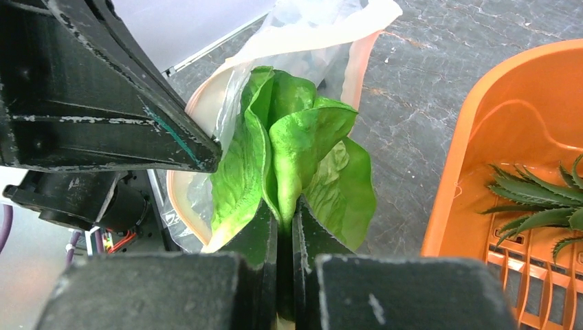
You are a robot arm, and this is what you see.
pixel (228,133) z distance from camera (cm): 15.0
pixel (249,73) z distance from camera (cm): 13.2
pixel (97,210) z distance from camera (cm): 31.7
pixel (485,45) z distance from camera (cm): 39.8
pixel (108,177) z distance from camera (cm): 33.0
